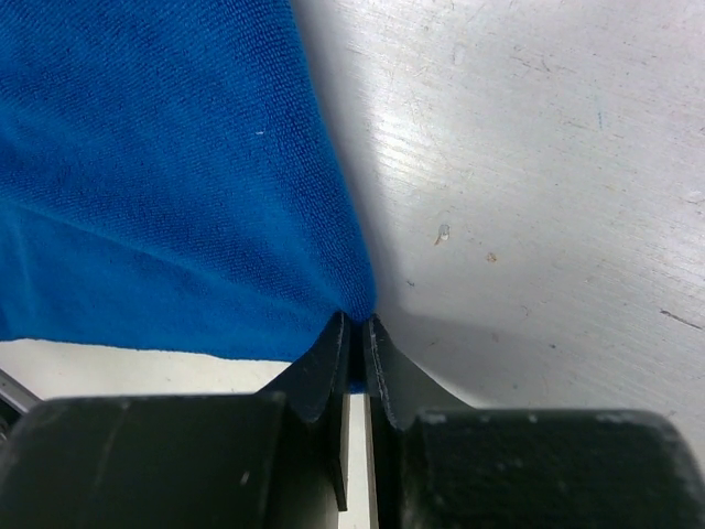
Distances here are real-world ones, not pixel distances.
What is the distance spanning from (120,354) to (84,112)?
0.142 m

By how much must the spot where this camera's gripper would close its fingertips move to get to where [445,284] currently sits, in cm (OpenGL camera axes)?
(2.7, 1.4, 1.7)

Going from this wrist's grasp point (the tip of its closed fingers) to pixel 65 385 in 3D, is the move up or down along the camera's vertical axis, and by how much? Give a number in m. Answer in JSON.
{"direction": "down", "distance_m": 0.062}

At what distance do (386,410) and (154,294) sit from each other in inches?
5.86

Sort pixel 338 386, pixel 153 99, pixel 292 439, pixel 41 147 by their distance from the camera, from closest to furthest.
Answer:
pixel 292 439
pixel 338 386
pixel 153 99
pixel 41 147

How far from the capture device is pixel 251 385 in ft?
0.651

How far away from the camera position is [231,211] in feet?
0.498

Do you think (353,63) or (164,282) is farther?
(164,282)

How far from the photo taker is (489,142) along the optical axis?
0.110 metres

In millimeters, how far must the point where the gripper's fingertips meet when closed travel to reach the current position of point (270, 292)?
34

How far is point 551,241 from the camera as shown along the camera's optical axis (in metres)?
0.113

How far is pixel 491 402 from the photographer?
0.142 meters

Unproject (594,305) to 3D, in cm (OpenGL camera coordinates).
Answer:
(6.2, -0.9, -11.4)

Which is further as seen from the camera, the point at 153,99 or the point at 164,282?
the point at 164,282

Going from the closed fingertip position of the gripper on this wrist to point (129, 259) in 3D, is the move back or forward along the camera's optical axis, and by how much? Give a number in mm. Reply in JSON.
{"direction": "forward", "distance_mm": 33}

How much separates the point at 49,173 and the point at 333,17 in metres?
0.137

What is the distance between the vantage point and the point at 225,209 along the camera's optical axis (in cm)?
15.3

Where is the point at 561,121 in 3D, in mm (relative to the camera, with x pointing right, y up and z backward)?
(47, 35, -101)

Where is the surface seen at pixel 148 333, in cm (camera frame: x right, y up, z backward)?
(-10.1, -2.9, -20.4)

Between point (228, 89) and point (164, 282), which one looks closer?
point (228, 89)

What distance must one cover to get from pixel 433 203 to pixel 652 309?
0.062 metres

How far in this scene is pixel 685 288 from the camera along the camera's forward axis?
0.103 meters

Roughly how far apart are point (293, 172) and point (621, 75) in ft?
0.287

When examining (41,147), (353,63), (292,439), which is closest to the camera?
(292,439)

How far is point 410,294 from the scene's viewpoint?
0.139m

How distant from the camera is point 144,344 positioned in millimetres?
210

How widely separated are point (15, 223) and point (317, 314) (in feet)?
0.520
